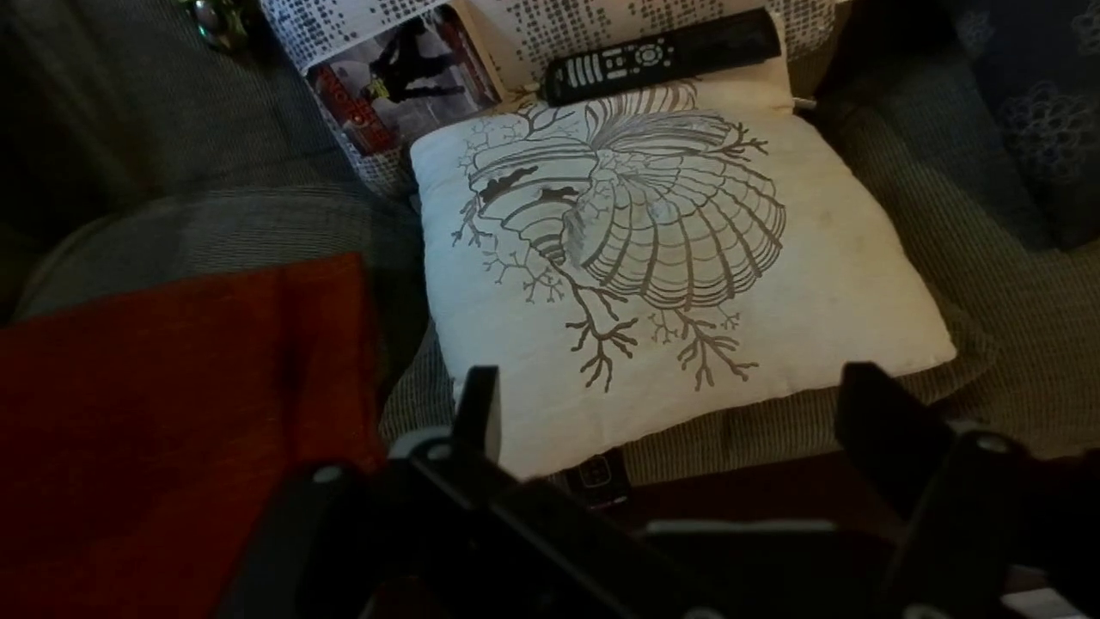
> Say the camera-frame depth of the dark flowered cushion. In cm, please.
59.8 cm
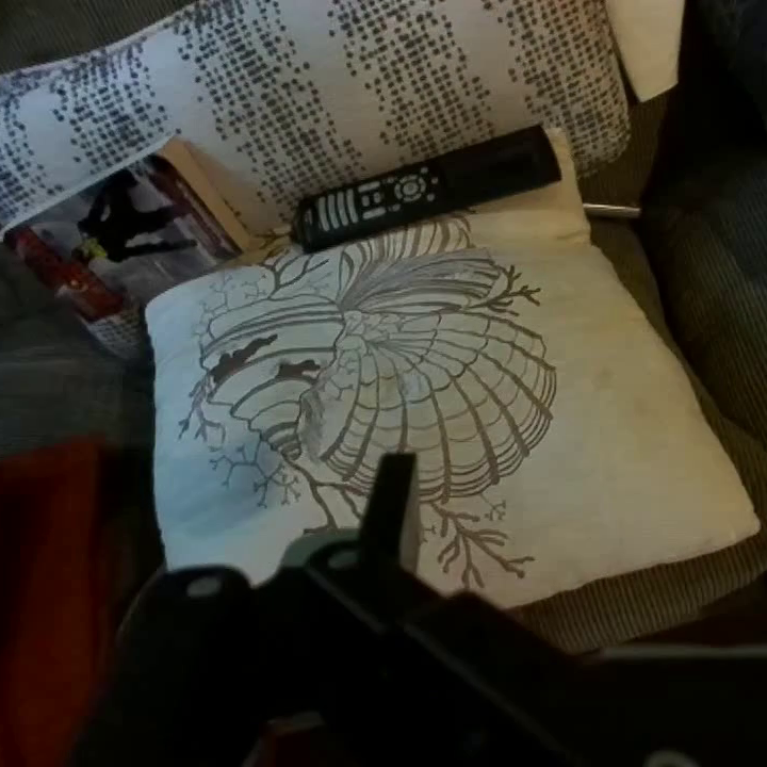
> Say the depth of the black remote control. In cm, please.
66.1 cm
